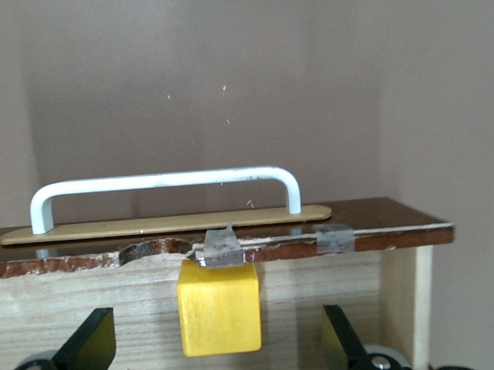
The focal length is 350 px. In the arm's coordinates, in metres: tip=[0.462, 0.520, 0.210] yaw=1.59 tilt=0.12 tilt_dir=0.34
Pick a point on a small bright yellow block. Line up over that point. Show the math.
Small bright yellow block: at (218, 298)
Where the gripper would land: (219, 269)
Gap right in the image ≈ -0.001 m
Gap up in the image ≈ -0.015 m
Image right, in the arm's axes = (cos(yaw), sin(yaw)) = (cos(1.59), sin(1.59)) = (-0.019, 1.000)
Image up, in the arm's axes = (-sin(yaw), cos(yaw)) = (-1.000, -0.019)
Move = gap right * image right + gap up * image up = -0.001 * (-0.019, 1.000) + (-0.015) * (-1.000, -0.019) = (0.015, -0.001) m
New position = tip + move = (0.462, 0.520) + (0.015, -0.001) = (0.477, 0.519) m
Distance to move = sqrt(0.015^2 + (-0.001)^2) = 0.015 m
Lined up to begin with (within 0.02 m)? 0.015 < 0.02, so yes
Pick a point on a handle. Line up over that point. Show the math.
Handle: at (42, 218)
Where the gripper would land: (219, 269)
Gap right in the image ≈ -0.107 m
Gap up in the image ≈ 0.029 m
Image right, in the arm's axes = (cos(yaw), sin(yaw)) = (cos(1.59), sin(1.59)) = (-0.019, 1.000)
Image up, in the arm's axes = (-sin(yaw), cos(yaw)) = (-1.000, -0.019)
Move = gap right * image right + gap up * image up = -0.107 * (-0.019, 1.000) + 0.029 * (-1.000, -0.019) = (-0.027, -0.108) m
New position = tip + move = (0.462, 0.520) + (-0.027, -0.108) = (0.435, 0.412) m
Distance to move = sqrt((-0.027)^2 + (-0.108)^2) = 0.111 m
Lined up to begin with (within 0.02 m)? 0.111 >= 0.02, so no
